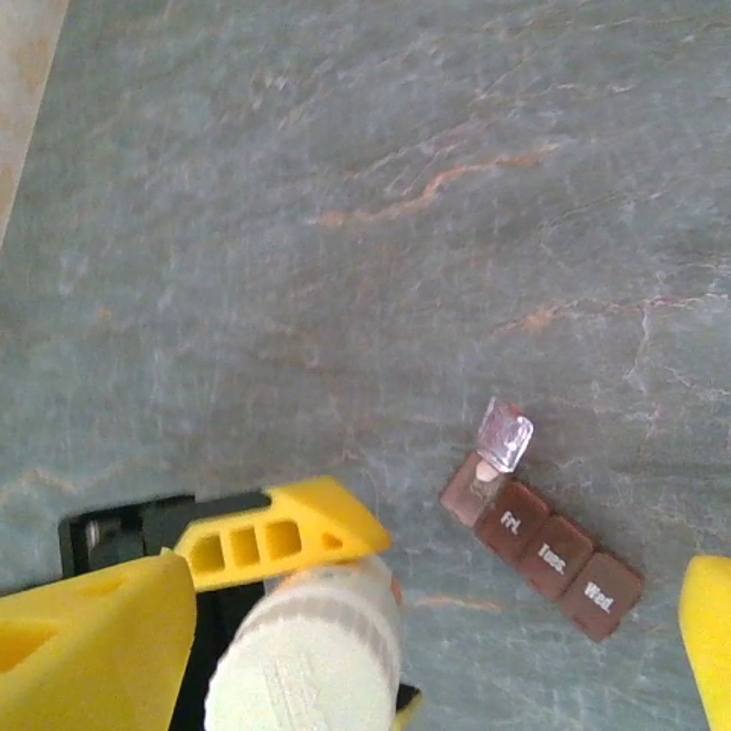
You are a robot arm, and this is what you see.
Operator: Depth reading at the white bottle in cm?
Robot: 12.8 cm
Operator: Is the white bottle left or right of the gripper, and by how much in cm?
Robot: left: 2.8 cm
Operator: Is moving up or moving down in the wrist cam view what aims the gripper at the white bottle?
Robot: down
